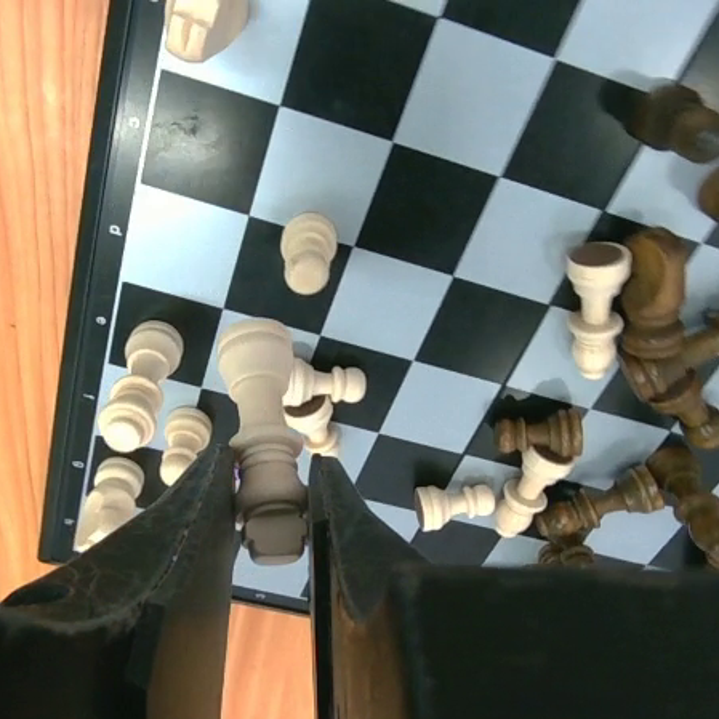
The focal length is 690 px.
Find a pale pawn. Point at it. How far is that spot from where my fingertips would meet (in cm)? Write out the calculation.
Where the fingertips would meet: at (271, 464), depth ≈ 14.9 cm
Pale pawn: at (439, 505), depth ≈ 24.3 cm
Ahead = object depth − fingertip depth = 24.3 − 14.9 = 9.4 cm
Right of the fingertips ≈ 5.6 cm
Down from the fingertips ≈ 2.6 cm
Straight-line distance = √(ahead² + right² + down²) = √(9.4² + 5.6² + 2.6²) = 11.2 cm
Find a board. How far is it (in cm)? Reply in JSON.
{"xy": [407, 116], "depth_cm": 18.0}
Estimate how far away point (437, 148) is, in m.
0.185
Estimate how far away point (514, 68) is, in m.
0.173
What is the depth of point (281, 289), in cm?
21.0
